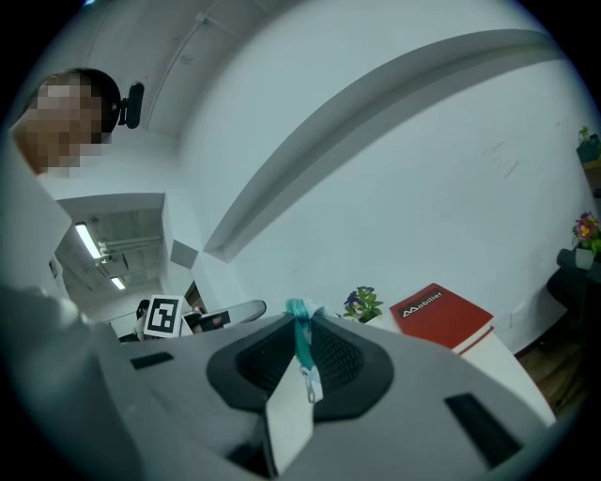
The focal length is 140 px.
For the pouch at x=299, y=316 versus the point at x=370, y=321, the deeper object is the point at x=370, y=321.
From where the picture was taken, the point at x=315, y=254 is about 64.8 cm away.
From the viewpoint of this photo, the point at x=266, y=225 is 78.1 cm away.
The Euclidean distance from the point at x=275, y=284 to the pouch at x=299, y=316 measures 74.2 cm.
The image puts the point at x=275, y=284 at a depth of 80.7 cm.
Looking through the camera, the point at x=193, y=283 is about 135.4 cm away.
